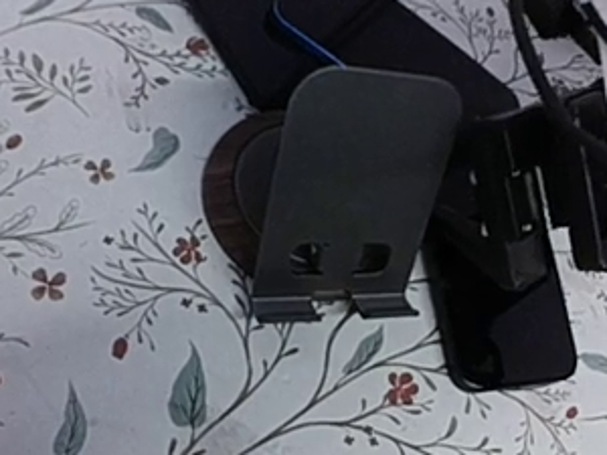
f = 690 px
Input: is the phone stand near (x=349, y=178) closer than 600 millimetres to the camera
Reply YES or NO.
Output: YES
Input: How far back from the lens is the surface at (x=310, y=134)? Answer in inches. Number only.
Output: 9
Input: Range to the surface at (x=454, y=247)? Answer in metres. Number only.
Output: 0.32
